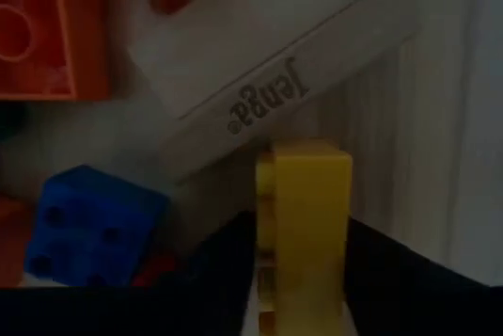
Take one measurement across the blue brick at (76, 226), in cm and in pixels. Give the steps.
Actual span ≈ 3.2 cm
Edges: (37, 212), (142, 251)
Span in pixels = √((142 - 37)² + (251 - 212)²) = 112 px
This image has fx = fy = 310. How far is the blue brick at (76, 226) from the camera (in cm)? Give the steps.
Depth = focal length · actual span / span in pixels = 310 · 3.2 / 112 = 8.9 cm
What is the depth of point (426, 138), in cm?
11.0
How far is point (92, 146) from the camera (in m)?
0.10
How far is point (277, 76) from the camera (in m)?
0.08
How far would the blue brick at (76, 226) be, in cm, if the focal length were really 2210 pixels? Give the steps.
Depth = focal length · actual span / span in pixels = 2210 · 3.2 / 112 = 63.1 cm
